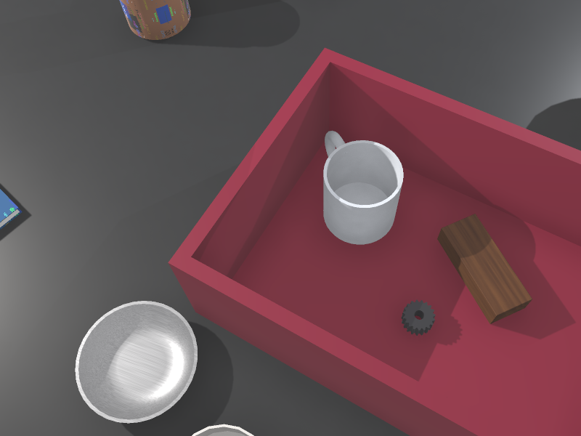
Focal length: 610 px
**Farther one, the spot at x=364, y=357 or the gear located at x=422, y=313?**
gear located at x=422, y=313

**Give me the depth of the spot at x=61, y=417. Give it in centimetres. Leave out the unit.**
55.3

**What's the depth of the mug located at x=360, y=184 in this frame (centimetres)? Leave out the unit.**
64.5

